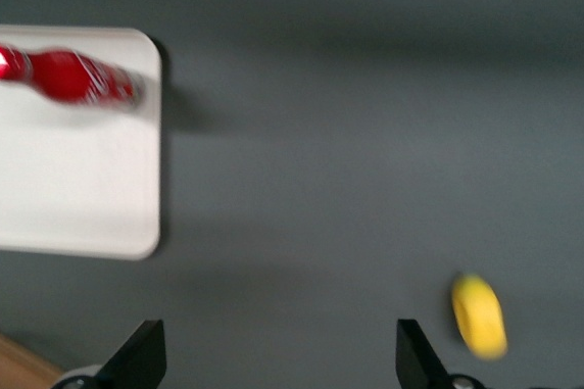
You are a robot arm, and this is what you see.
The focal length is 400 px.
Does the yellow lemon have a width larger than 3.4cm? Answer: yes
How long is it, the yellow lemon? Answer: around 9.1cm
Where along the depth axis is the tray, counting from the camera? Answer: around 48.3cm
How much is the distance from the tray at pixel (61, 192) to the yellow lemon at pixel (478, 315)? Answer: around 50.1cm
